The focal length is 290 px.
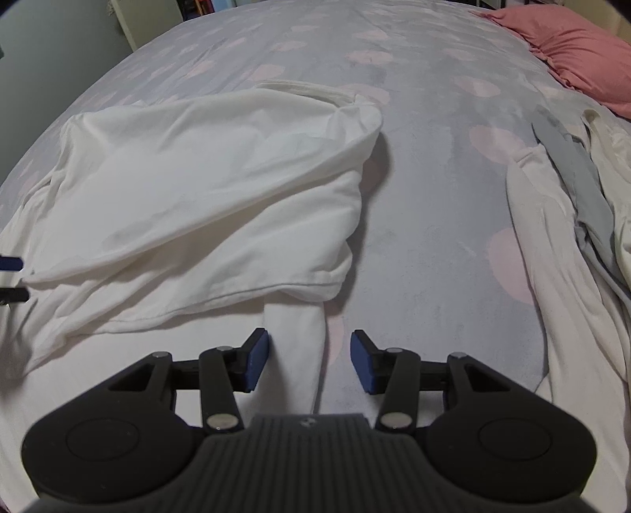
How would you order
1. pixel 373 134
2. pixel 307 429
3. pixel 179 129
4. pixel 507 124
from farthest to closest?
pixel 179 129
pixel 507 124
pixel 373 134
pixel 307 429

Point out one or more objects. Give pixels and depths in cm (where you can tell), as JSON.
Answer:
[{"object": "bed", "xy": [426, 220], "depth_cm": 21.7}, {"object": "pink pillow", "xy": [571, 51]}, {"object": "white garment", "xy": [205, 189]}]

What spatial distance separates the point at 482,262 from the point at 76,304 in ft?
1.10

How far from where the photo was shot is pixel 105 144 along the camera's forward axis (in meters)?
0.35

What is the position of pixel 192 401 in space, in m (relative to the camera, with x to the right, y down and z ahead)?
(-0.072, 0.083, 0.157)

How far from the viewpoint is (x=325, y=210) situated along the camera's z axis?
17.8cm

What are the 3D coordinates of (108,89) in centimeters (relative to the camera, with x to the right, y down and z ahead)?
(-59.1, -51.4, 59.9)

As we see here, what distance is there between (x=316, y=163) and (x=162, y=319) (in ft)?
0.51

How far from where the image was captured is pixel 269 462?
4.6 centimetres

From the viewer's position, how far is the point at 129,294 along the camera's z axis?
0.20m

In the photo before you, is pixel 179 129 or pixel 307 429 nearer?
pixel 307 429

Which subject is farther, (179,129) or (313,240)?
(179,129)

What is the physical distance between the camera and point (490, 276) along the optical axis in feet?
0.61

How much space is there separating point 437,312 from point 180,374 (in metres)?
0.16

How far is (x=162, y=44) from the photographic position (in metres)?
0.78

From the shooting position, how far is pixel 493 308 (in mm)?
174

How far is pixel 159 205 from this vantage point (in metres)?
0.27

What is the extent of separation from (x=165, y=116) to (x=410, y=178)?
30.9 centimetres
